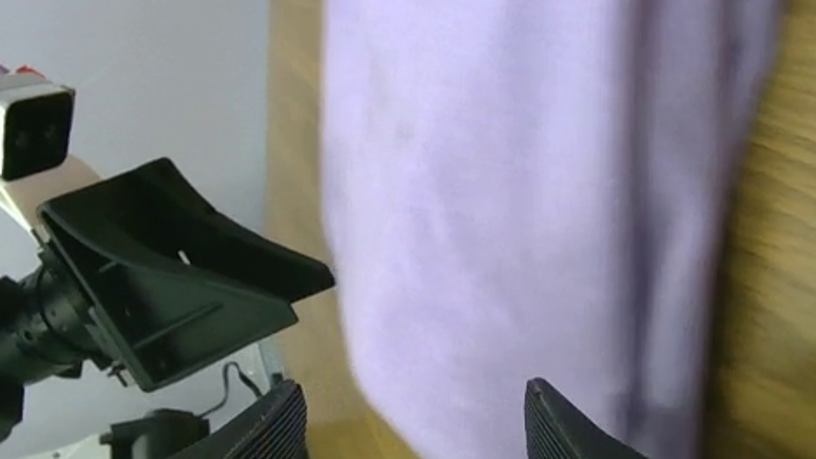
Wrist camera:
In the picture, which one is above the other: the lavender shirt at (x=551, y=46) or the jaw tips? the lavender shirt at (x=551, y=46)
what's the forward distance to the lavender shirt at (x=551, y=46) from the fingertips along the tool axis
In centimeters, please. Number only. 6.0
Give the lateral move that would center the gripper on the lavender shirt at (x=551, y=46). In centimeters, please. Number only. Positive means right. 3.2
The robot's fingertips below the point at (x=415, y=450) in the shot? no
